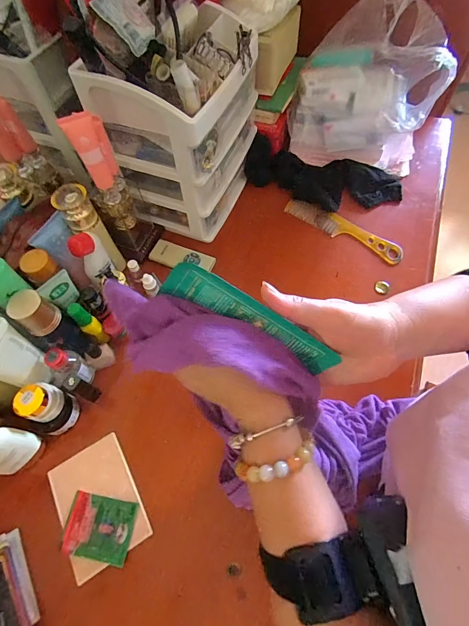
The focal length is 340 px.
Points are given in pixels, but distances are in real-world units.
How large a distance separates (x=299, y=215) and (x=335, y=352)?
38.7cm

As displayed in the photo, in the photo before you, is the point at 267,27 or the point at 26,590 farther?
the point at 267,27

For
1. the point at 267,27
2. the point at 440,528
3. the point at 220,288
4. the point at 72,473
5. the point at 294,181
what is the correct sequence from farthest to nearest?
the point at 294,181, the point at 267,27, the point at 72,473, the point at 220,288, the point at 440,528

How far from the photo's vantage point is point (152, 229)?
1.873 ft

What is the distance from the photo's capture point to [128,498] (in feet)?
1.395

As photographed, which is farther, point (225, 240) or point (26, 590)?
point (225, 240)

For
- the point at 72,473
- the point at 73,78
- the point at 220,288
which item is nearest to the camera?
the point at 220,288

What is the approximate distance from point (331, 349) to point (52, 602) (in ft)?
1.328

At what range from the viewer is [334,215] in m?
0.589

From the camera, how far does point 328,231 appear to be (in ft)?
1.900

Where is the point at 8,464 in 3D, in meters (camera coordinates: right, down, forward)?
(-0.253, 0.164, 0.397)

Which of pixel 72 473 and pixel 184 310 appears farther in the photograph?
pixel 72 473

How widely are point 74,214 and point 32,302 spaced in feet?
0.430

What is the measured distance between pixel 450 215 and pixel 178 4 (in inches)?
72.62

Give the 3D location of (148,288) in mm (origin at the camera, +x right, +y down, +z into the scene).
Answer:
(-130, -42, 512)

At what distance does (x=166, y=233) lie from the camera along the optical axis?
57.5cm

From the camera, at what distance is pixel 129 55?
14.78 inches

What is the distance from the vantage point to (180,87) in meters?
0.361

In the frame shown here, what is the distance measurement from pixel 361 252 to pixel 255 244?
0.174 meters

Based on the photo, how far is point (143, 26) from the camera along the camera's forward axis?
0.374m

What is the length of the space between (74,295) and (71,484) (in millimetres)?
228

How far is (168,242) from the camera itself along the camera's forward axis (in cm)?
56.6

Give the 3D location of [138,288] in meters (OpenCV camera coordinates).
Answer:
(-0.156, -0.046, 0.550)
